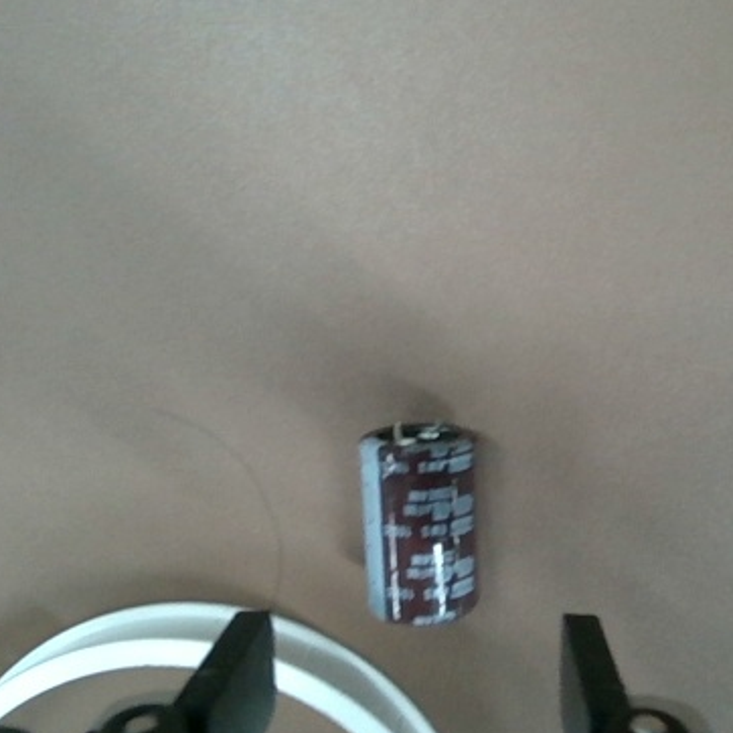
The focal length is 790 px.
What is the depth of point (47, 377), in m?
0.219
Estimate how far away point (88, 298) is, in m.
0.215
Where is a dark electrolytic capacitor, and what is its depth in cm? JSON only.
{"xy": [420, 464], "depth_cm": 19.0}
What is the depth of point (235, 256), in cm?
21.1
